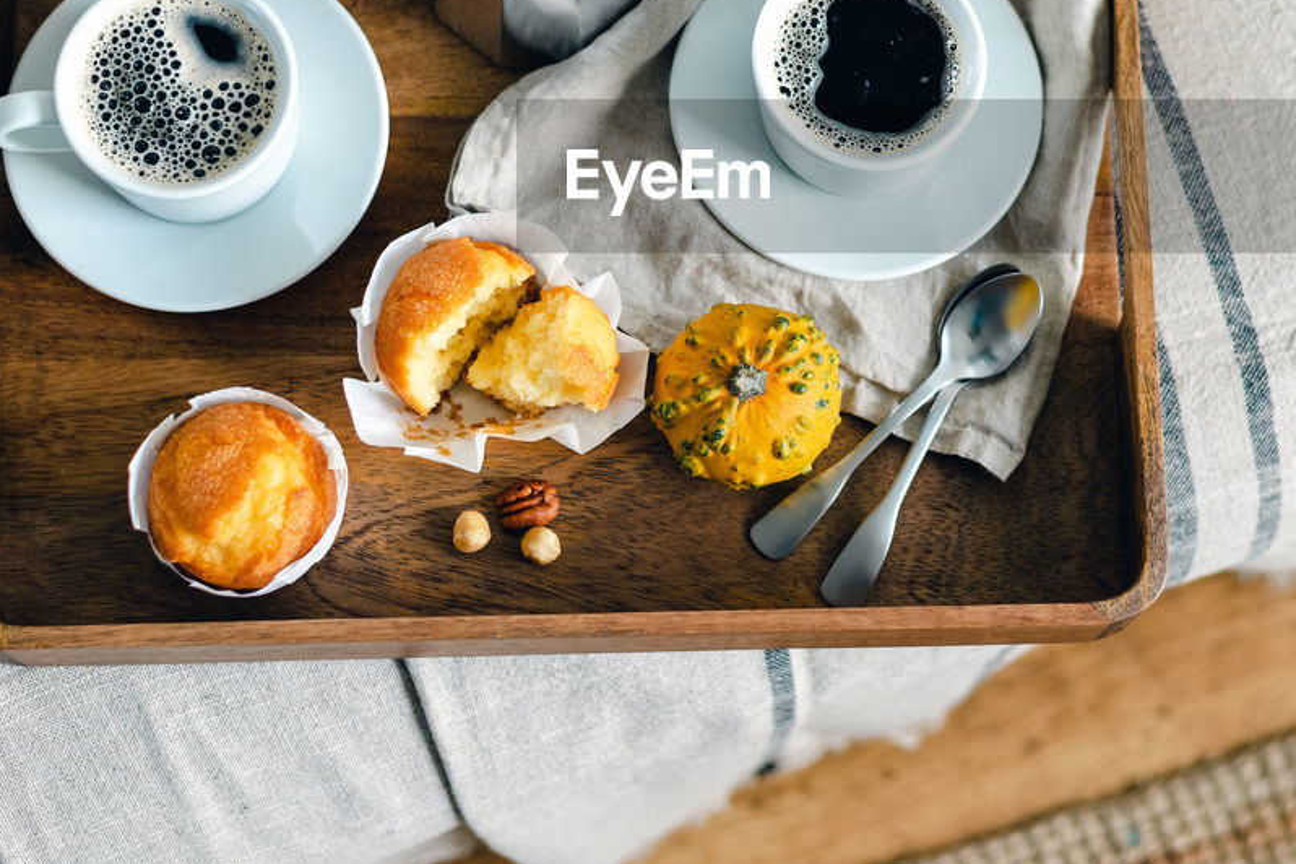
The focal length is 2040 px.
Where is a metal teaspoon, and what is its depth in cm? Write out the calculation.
Position in the image: (889, 510)
Edge pixels: (830, 601), (1030, 276)
Apparent size = sqrt((1030 - 830)^2 + (601 - 276)^2) = 382 px
Real size ≈ 13.9 cm
Depth = focal length * real size / apparent size = 2040 * 13.9 / 382 = 74.2 cm
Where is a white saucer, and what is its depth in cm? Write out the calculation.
Position in the image: (262, 228)
Edge pixels: (62, 265), (374, 60)
Apparent size = sqrt((374 - 62)^2 + (265 - 60)^2) = 373 px
Real size ≈ 13.7 cm
Depth = focal length * real size / apparent size = 2040 * 13.7 / 373 = 74.9 cm
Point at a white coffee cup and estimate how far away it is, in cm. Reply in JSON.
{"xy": [72, 132], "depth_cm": 71.5}
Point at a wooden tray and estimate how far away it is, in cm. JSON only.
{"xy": [299, 336], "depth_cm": 76.4}
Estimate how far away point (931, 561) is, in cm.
75.8
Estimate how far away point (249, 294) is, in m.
0.75
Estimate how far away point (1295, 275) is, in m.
0.84
